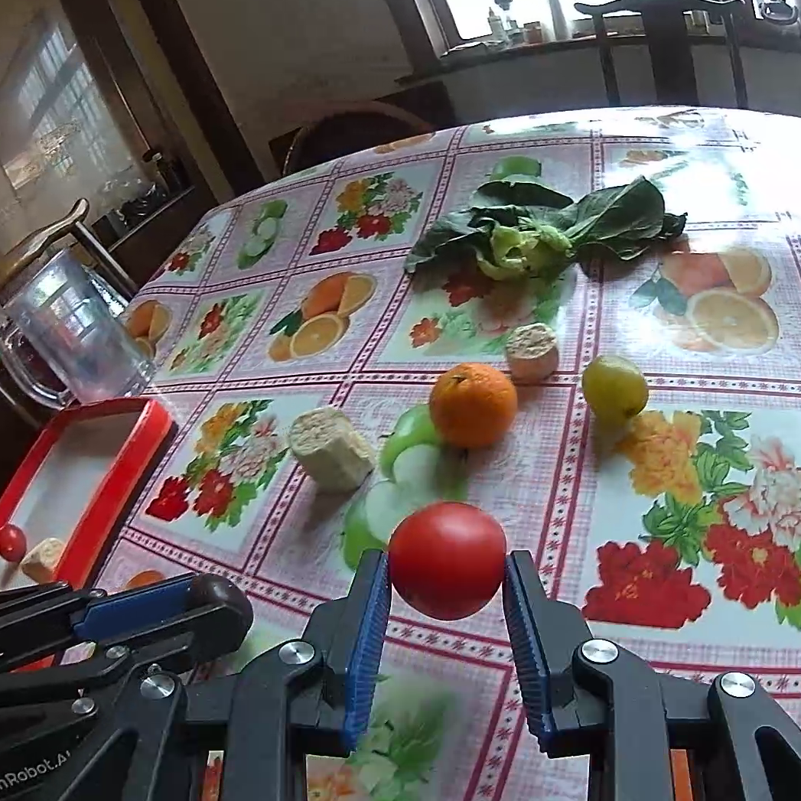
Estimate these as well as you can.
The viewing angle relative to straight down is 51°.
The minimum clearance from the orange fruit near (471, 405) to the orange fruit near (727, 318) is 4 inches.
